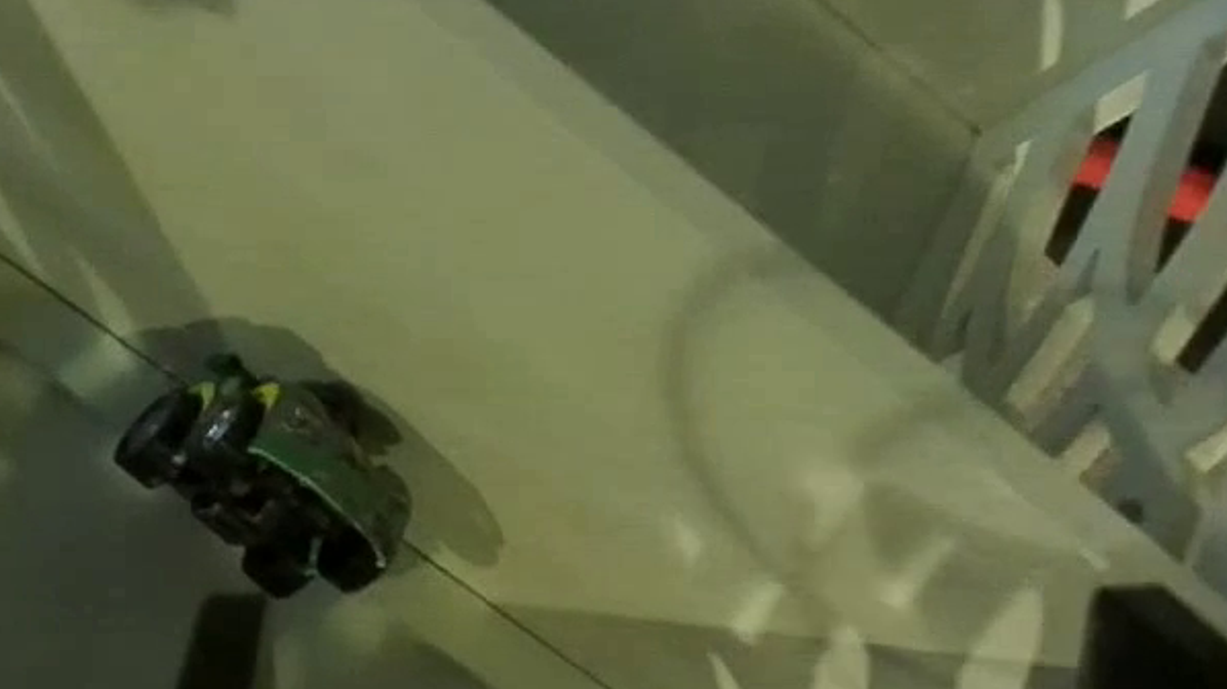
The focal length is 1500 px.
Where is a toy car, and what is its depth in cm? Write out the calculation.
Location: (312, 472)
Edges: (182, 384), (393, 563)
Size in the image = √((393 − 182)² + (563 − 384)²) = 277 px
Real size ≈ 7.7 cm
Depth = focal length × real size / size in the image = 1500 × 7.7 / 277 = 41.7 cm
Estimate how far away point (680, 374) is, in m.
0.339
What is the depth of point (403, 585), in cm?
49.8
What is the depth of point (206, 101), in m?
0.348
